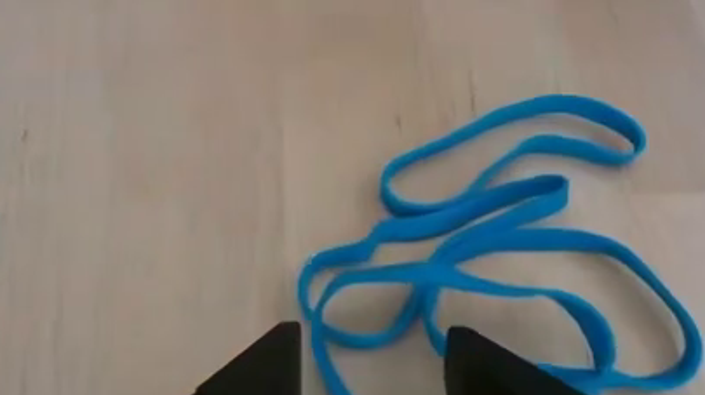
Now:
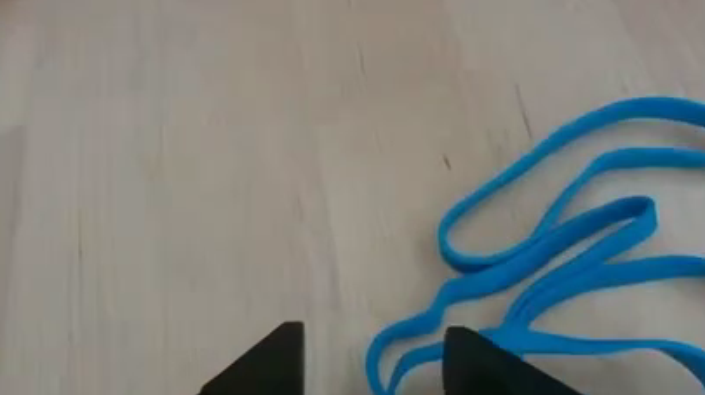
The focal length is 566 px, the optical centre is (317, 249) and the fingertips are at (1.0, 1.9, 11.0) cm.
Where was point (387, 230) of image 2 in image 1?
[334, 172]
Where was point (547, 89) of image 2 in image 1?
[494, 76]
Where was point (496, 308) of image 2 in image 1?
[422, 250]
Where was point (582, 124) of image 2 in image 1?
[517, 110]
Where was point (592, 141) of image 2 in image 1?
[524, 125]
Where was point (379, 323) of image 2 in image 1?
[315, 247]
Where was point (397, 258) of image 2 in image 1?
[339, 195]
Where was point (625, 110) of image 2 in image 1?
[555, 104]
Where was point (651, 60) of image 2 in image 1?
[582, 68]
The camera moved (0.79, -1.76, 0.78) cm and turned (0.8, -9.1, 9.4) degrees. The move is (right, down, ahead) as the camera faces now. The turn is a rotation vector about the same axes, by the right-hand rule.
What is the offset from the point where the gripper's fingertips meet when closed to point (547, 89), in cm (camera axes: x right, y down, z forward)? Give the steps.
Match in image 1: (494, 76)
Lens distortion: small
With the camera's turn undone = (494, 76) rotated by (-0.8, 9.1, -9.4) degrees = (564, 39)
Disparity in y = 39 - 89 = -50 px
Pixels from centre = 39 - 249 = -210 px
Depth = (focal length * move down - pixels from centre * move ahead) / disparity = (566 * (-1.76) - (-210) * 0.78) / (-50) = (-996.16 - (-163.8)) / (-50) = -832.36 / (-50) = 16.6 cm
Right of the camera = (x - centre x) * depth / focal length = (547 - 317) * 16.6 / 566 = 6.7 cm
Down from the camera = (y - centre y) * depth / focal length = (89 - 249) * 16.6 / 566 = -4.7 cm
Offset = (right, down, depth) - fingertips = (6.7, -4.7, 16.6) - (1.0, 1.9, 11.0) = (5.7, -6.6, 5.6) cm
Is that point where the fingertips would close? no
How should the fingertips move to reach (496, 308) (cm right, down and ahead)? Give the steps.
Match in image 1: (422, 250)
Lens distortion: small
With the camera's turn undone = (422, 250) rotated by (-0.8, 9.1, -9.4) degrees = (518, 233)
Disparity in y = 233 - 308 = -75 px
Pixels from centre = 233 - 249 = -16 px
Depth = (focal length * move down - pixels from centre * move ahead) / disparity = (566 * (-1.76) - (-16) * 0.78) / (-75) = (-996.16 - (-12.48)) / (-75) = -983.68 / (-75) = 13.1 cm
Right of the camera = (x - centre x) * depth / focal length = (496 - 317) * 13.1 / 566 = 4.1 cm
Down from the camera = (y - centre y) * depth / focal length = (308 - 249) * 13.1 / 566 = 1.4 cm
Offset = (right, down, depth) - fingertips = (4.1, 1.4, 13.1) - (1.0, 1.9, 11.0) = (3.1, -0.5, 2.1) cm
Is that point where the fingertips would close? no
